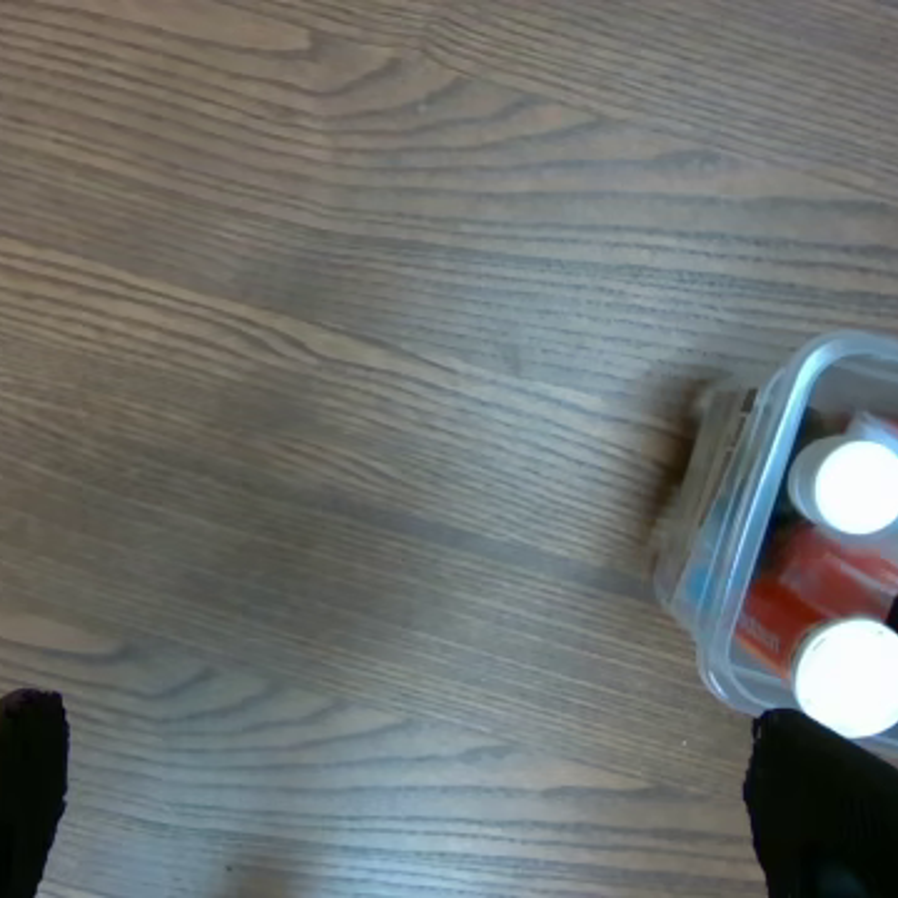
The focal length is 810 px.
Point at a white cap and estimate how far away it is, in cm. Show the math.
Location: (854, 674)
Edges: (811, 634), (896, 719)
Size in the image = √((896 − 811)² + (719 − 634)²) = 120 px
Actual size ≈ 3.5 cm
Distance from the camera = focal length × actual size ÷ size in the image = 810 × 3.5 ÷ 120 = 23.6 cm
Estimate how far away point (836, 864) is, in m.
0.078
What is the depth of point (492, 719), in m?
0.372
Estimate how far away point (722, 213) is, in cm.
35.8
